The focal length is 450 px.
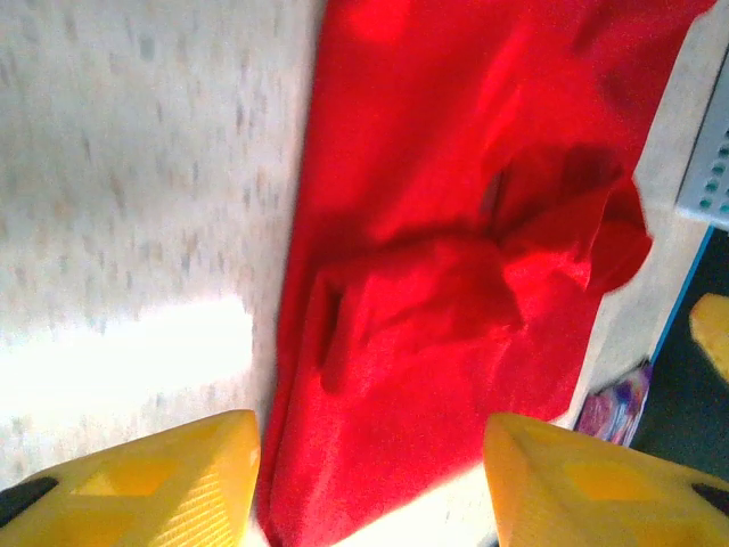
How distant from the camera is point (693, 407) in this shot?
61.4cm

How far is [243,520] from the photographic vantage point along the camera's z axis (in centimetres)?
8.4

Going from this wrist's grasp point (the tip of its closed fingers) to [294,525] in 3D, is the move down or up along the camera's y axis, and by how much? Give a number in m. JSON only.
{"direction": "down", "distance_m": 0.069}

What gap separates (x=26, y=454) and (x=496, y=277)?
172 millimetres

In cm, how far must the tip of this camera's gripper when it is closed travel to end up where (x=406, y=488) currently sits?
14.7

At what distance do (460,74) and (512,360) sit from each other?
16.5cm

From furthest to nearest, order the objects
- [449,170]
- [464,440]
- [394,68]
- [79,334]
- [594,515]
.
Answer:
[464,440] > [449,170] > [394,68] > [79,334] > [594,515]

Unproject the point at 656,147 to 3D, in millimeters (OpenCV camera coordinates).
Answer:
(213, -91, 320)

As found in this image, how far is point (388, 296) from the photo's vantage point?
6.21 inches

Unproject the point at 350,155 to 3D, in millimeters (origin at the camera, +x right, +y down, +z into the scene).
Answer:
(-5, -38, 143)

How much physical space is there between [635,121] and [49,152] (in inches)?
10.43

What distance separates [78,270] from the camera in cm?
11.3

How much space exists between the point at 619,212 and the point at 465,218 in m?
0.120

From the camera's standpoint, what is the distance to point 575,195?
0.219 metres

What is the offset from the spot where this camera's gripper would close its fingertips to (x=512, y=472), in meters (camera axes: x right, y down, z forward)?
(0.024, 0.000, -0.017)

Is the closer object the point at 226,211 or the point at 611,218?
the point at 226,211

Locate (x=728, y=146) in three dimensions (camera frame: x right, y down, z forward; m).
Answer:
(0.291, -0.101, 0.351)

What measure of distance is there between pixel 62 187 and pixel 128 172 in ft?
0.049

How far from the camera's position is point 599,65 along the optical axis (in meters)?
0.201

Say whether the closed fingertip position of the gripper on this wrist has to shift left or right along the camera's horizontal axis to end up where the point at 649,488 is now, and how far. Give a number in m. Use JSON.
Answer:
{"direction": "right", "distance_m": 0.039}

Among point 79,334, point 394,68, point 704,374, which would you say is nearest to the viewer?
point 79,334

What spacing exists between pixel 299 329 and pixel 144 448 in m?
0.088

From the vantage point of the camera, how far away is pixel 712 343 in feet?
0.870

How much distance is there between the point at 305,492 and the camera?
0.176 metres

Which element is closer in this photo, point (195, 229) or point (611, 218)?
point (195, 229)

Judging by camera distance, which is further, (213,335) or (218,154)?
(213,335)

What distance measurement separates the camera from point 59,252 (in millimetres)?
109
